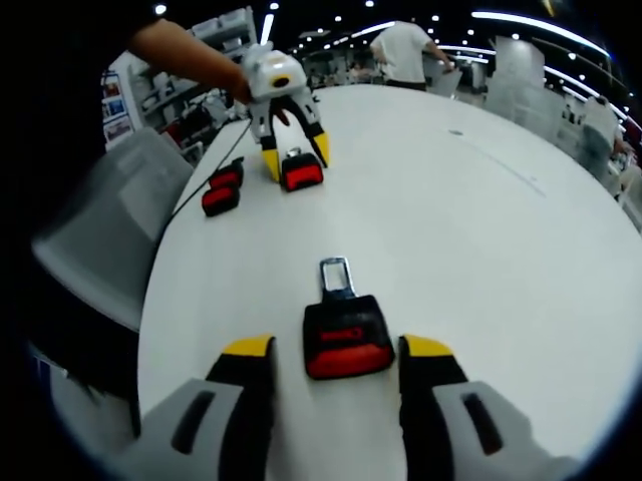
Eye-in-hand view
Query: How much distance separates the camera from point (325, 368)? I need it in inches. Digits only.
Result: 3.8
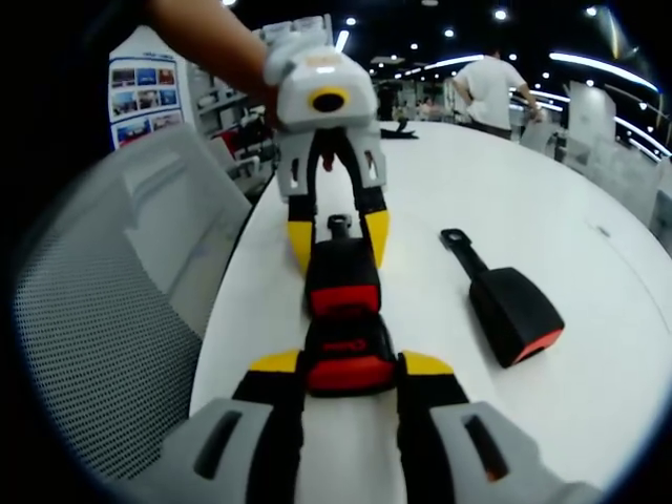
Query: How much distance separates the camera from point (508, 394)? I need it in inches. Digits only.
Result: 3.5
